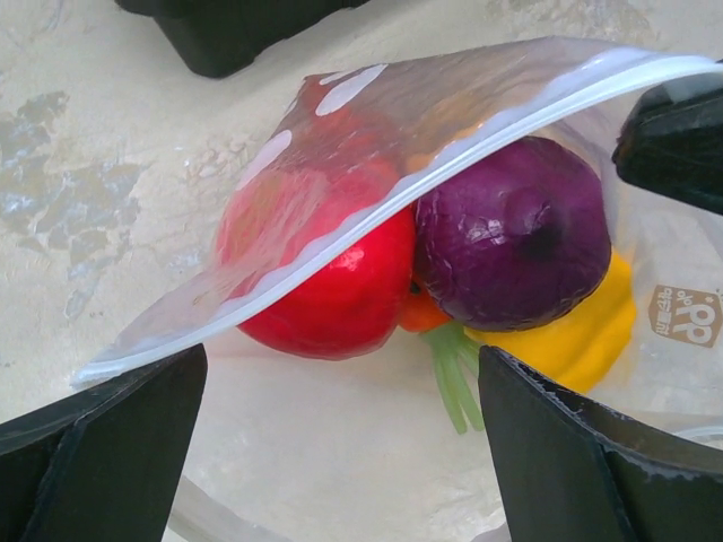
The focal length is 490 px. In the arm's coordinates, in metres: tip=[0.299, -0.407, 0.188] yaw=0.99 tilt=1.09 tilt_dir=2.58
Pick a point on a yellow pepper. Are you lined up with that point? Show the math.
Yellow pepper: at (572, 349)
Going straight down, the gripper lands at: (343, 357)
Offset right in the picture: about 0.102 m
Offset up in the picture: about 0.009 m
Picture right, in the arm's axes = (cos(yaw), sin(yaw)) = (cos(0.99), sin(0.99)) = (0.549, 0.836)
Picture up, in the arm's axes = (-sin(yaw), cos(yaw)) = (-0.836, 0.549)
Move = offset right * picture right + offset up * picture up = 0.102 * (0.549, 0.836) + 0.009 * (-0.836, 0.549) = (0.048, 0.090) m
New position = tip + move = (0.299, -0.407) + (0.048, 0.090) = (0.347, -0.317) m
Distance to move = sqrt(0.048^2 + 0.090^2) = 0.102 m
Lined up (within 0.02 m)? 0.102 >= 0.02, so no
